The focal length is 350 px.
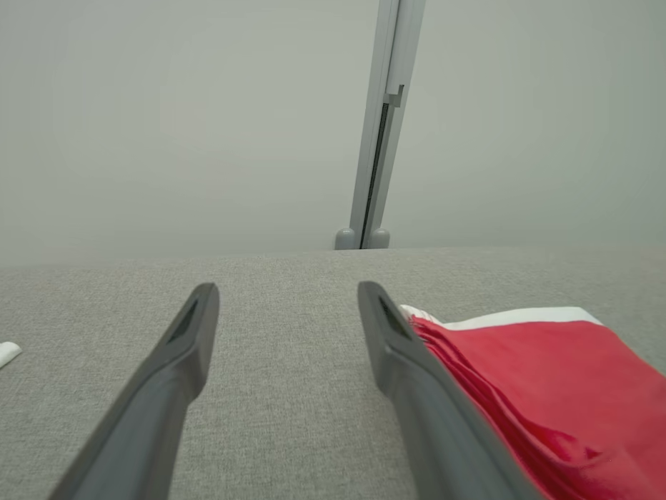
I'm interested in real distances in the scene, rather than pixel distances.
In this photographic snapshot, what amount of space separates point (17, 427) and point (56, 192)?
1.786 ft

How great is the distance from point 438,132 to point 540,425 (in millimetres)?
598

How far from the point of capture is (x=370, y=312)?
3.72 inches

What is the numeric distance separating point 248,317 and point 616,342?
233 millimetres

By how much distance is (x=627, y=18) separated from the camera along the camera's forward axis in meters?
0.62

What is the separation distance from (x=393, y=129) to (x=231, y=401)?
0.57 m

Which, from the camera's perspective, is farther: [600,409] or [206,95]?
[206,95]

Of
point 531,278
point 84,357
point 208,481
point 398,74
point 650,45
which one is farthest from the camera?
point 650,45

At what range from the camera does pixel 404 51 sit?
58.6cm

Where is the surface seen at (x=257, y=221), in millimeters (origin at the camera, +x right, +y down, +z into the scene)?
(-147, -55, 675)

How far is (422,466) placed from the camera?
2.51 inches

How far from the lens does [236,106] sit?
56.8 centimetres

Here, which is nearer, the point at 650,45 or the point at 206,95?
the point at 206,95

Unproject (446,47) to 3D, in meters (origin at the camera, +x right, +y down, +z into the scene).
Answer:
(0.181, -0.325, 0.592)

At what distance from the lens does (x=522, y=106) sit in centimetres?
66.7

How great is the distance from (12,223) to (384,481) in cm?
74.5

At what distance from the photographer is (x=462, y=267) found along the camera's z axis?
37.1 cm

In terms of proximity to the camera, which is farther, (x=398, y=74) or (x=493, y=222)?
(x=493, y=222)

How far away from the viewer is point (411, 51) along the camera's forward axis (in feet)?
1.92

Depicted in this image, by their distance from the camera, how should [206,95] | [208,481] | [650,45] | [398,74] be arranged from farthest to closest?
[650,45]
[398,74]
[206,95]
[208,481]

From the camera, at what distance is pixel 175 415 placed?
6.7cm

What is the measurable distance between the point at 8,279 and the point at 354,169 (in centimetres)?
53.8

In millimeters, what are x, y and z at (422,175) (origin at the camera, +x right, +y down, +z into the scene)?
(170, -141, 699)
